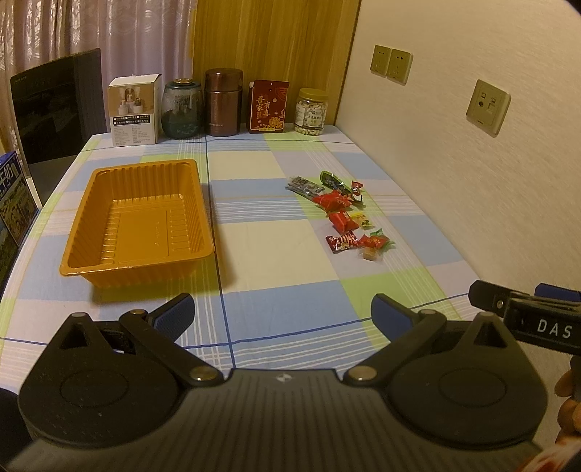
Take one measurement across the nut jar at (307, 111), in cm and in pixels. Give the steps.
True span ≈ 9.5 cm
Endpoints: (295, 110), (326, 113)
Span in the image = √((326 − 295)² + (113 − 110)²) = 31 px
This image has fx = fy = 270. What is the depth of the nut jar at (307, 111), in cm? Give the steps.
Depth = focal length × true span / span in the image = 270 × 9.5 / 31 = 82.7 cm
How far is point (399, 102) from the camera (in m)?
0.607
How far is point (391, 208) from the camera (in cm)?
57.4
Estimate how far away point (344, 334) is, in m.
0.331
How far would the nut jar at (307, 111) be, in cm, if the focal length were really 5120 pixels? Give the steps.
Depth = focal length × true span / span in the image = 5120 × 9.5 / 31 = 1569.0 cm
